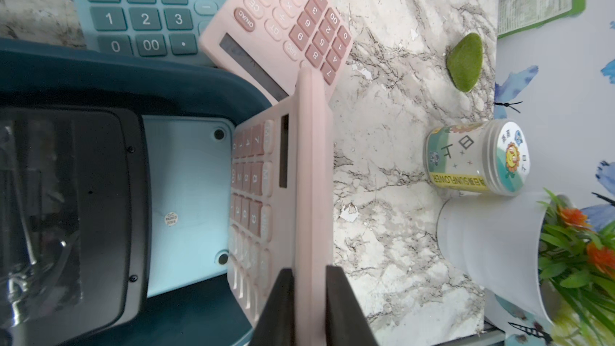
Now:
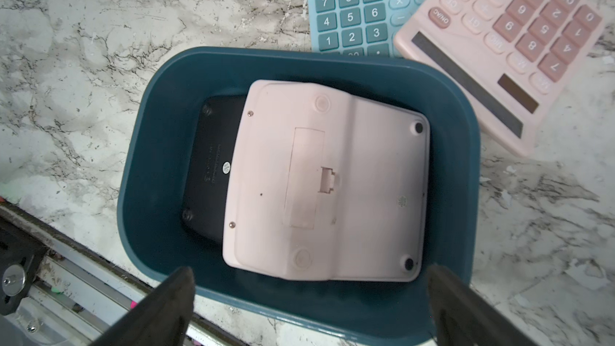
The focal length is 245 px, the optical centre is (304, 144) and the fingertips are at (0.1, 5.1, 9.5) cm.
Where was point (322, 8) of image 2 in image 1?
out of view
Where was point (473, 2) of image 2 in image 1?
[272, 8]
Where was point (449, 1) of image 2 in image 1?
[252, 4]
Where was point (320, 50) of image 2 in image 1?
[98, 30]
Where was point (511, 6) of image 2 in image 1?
[300, 18]
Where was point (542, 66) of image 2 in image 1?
[322, 73]
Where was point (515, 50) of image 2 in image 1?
[305, 58]
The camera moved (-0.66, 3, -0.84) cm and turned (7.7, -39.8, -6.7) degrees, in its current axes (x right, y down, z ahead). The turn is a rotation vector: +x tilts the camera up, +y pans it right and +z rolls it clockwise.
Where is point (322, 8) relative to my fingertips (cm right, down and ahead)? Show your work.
In image 1: out of view, so can't triangulate
Estimated depth ~ 22.8 cm
Right of the camera ~ 1.7 cm
Down from the camera ~ -11.8 cm
Offset = (right, down, depth) - fingertips = (1.7, -11.8, 22.8) - (0.1, 5.1, 9.5) = (1.6, -16.9, 13.3) cm
Between the fingers? no
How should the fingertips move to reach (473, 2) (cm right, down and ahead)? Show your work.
In image 1: (272, 8)
Lens distortion: small
With the camera's turn undone = (272, 8) rotated by (-7.7, 39.8, 6.7) degrees = (473, 36)
Parallax in y = 36 - 2 = 34 px
Pixels from centre = 36 - 144 = -108 px
Depth = (focal length * move down - pixels from centre * move ahead) / parallax = (245 * 3 - (-108) * (-0.84)) / 34 = (735 - 90.72) / 34 = 644.28 / 34 = 18.9 cm
Right of the camera ~ 13.0 cm
Down from the camera ~ -10.3 cm
Offset = (right, down, depth) - fingertips = (13.0, -10.3, 18.9) - (0.1, 5.1, 9.5) = (12.9, -15.4, 9.4) cm
Between the fingers? no
